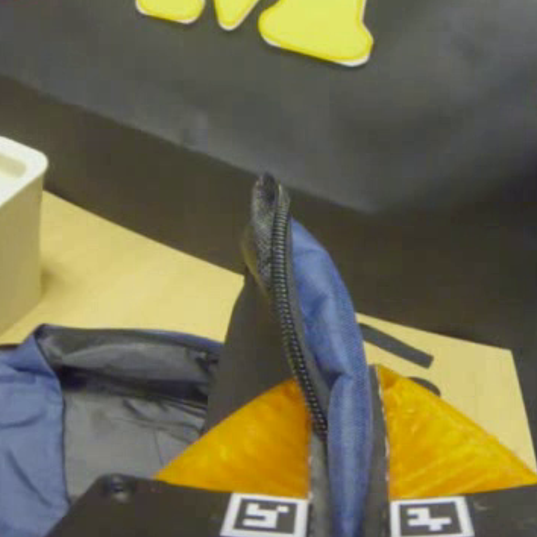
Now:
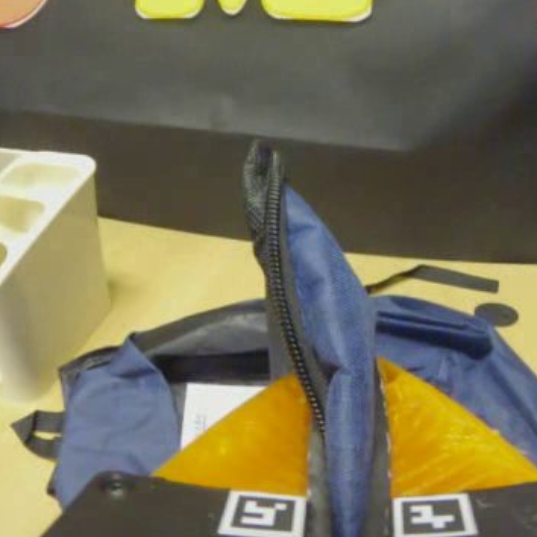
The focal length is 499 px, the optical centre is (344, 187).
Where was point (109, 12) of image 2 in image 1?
[111, 0]
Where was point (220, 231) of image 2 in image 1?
[176, 243]
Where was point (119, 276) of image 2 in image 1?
[56, 269]
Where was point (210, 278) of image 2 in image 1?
[150, 290]
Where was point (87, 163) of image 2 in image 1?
[39, 160]
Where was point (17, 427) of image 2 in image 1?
out of view
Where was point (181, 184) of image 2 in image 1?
[140, 190]
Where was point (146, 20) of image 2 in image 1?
[143, 16]
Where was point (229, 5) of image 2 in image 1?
[227, 19]
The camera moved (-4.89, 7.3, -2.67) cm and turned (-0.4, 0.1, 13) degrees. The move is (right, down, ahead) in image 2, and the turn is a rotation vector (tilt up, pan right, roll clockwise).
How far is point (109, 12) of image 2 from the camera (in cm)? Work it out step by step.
Match in image 1: (111, 0)
Lens distortion: too large to triangulate
Depth ≈ 67.2 cm
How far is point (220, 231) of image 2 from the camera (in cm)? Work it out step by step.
Match in image 1: (176, 243)
Lens distortion: too large to triangulate
Depth ≈ 74.2 cm
